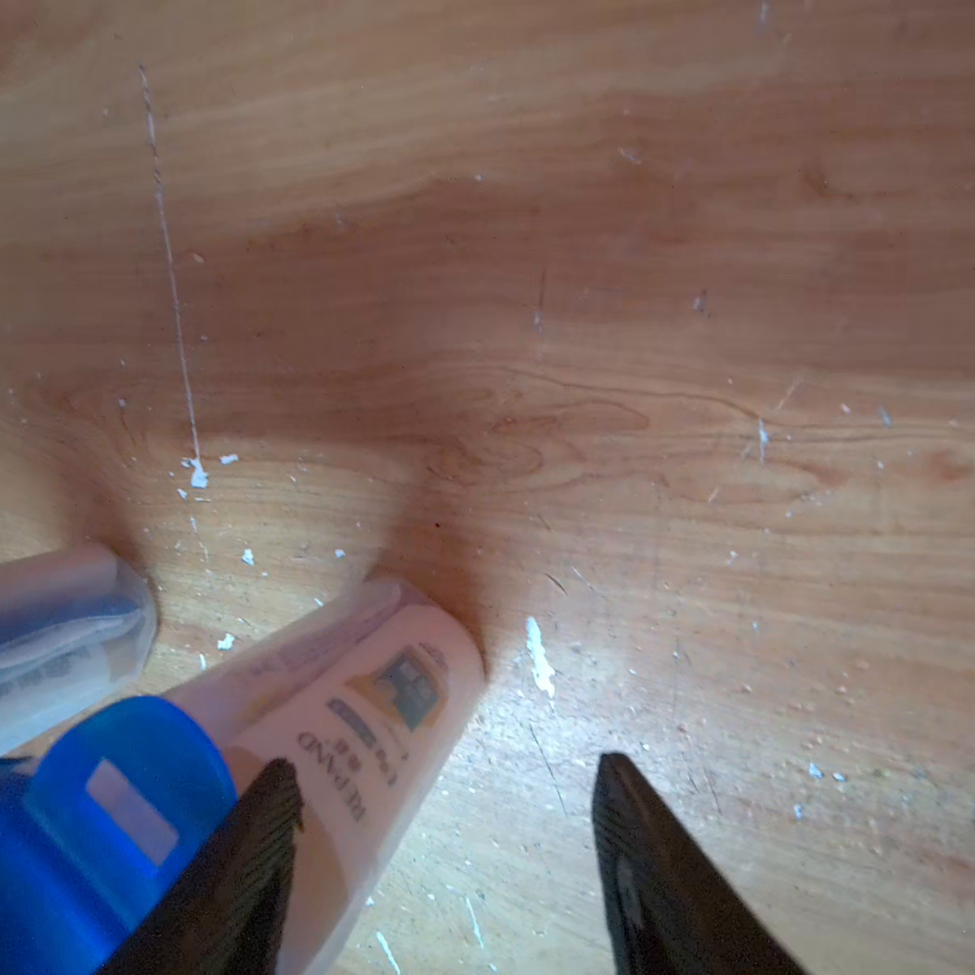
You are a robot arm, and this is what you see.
Prompt: The gripper tips — how far from the blue tabbed lid @ (41, 861)? [centimetres]
Response: 7.9

